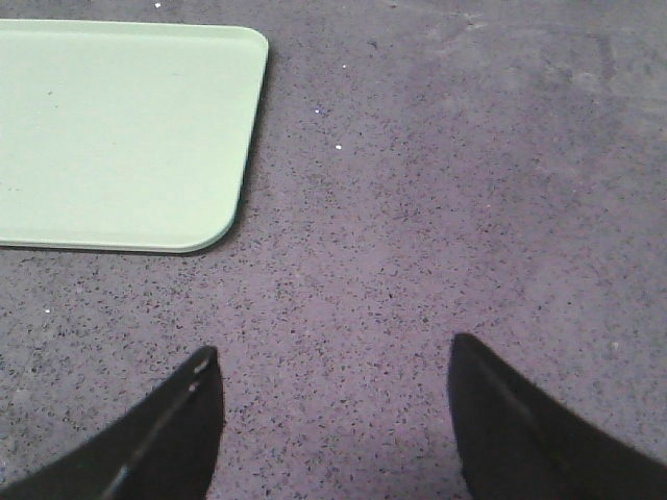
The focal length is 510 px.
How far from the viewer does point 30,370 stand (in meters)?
0.297

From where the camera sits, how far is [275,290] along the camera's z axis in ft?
1.083

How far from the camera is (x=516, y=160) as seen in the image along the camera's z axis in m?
0.405

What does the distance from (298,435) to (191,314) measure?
0.331ft

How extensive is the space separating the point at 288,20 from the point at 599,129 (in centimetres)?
31.3

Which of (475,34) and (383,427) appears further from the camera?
(475,34)

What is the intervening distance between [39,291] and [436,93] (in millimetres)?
347

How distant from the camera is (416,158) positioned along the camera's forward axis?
0.405 metres

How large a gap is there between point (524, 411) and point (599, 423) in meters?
0.241

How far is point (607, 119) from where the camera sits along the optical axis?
0.436 meters

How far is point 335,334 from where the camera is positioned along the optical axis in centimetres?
31.1

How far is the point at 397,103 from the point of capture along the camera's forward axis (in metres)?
0.447

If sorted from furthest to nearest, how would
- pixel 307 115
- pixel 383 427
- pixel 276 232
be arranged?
1. pixel 307 115
2. pixel 276 232
3. pixel 383 427

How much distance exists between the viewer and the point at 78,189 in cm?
37.9

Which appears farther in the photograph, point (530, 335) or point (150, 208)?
point (150, 208)

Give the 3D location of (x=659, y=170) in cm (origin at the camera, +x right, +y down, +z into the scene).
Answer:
(25.4, -5.2, 40.0)

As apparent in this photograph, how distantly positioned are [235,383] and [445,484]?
0.124 metres

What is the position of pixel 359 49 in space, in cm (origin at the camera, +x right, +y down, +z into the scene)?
(2.8, -18.2, 49.6)

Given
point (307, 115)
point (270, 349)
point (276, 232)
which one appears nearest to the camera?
point (270, 349)

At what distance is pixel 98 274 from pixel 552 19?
494mm

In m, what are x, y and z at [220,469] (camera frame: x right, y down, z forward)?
(-0.056, 0.118, 0.265)

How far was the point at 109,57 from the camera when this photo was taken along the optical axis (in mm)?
480

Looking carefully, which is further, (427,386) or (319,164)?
(319,164)
